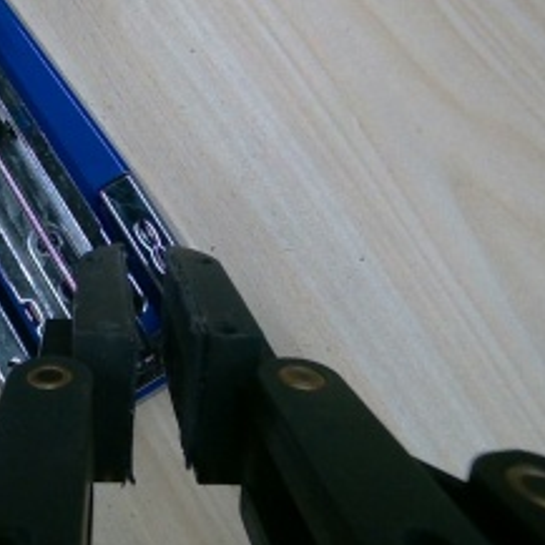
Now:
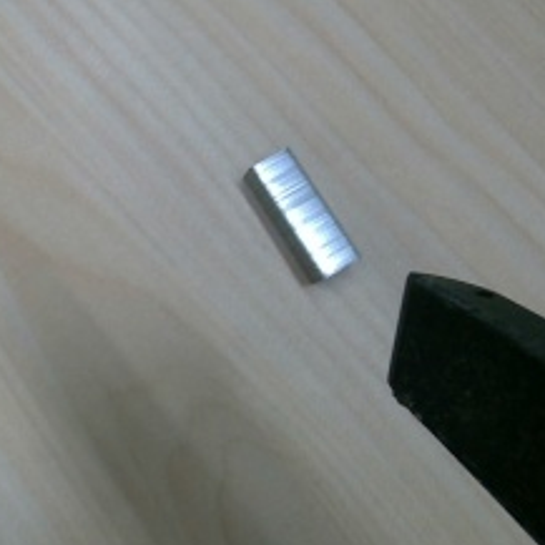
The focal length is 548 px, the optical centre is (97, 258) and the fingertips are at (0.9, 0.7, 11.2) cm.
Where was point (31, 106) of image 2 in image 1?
[493, 61]
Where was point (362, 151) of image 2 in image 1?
out of view
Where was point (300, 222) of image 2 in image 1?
out of view
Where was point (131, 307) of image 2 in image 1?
out of view
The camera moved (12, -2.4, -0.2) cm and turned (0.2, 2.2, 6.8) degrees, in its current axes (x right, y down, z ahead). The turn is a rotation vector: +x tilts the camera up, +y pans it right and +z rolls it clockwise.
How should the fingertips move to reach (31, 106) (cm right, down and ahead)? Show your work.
Match in image 1: (493, 61)
Lens distortion: small
Corrected for the turn = (493, 61) rotated by (-0.2, -2.2, -6.8) degrees = (436, 25)
Parallax in x = 436 − 31 = 405 px
Pixels from centre = 436 − 97 = 339 px
Depth = (focal length × move right − pixels from centre × move ahead) / parallax = (548 × 12 − 339 × (-0.2)) / 405 = (6576 − (-67.8)) / 405 = 6643.8 / 405 = 16.4 cm
Right of the camera = (x − centre x) × depth / focal length = (31 − 97) × 16.4 / 548 = -2.0 cm
Down from the camera = (y − centre y) × depth / focal length = (106 − 258) × 16.4 / 548 = -4.5 cm
Offset = (right, down, depth) − fingertips = (-2.0, -4.5, 16.4) − (0.9, 0.7, 11.2) = (-2.9, -5.2, 5.2) cm
Between the fingers? no
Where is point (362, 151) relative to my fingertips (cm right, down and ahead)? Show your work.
Match in image 1: out of view, so can't triangulate
Estimated depth ≈ 15.8 cm
Right of the camera = (x − centre x) × depth / focal length = (362 − 97) × 15.8 / 548 = 7.6 cm
Down from the camera = (y − centre y) × depth / focal length = (151 − 258) × 15.8 / 548 = -3.1 cm
Offset = (right, down, depth) − fingertips = (7.6, -3.1, 15.8) − (0.9, 0.7, 11.2) = (6.7, -3.8, 4.6) cm
Between the fingers? no
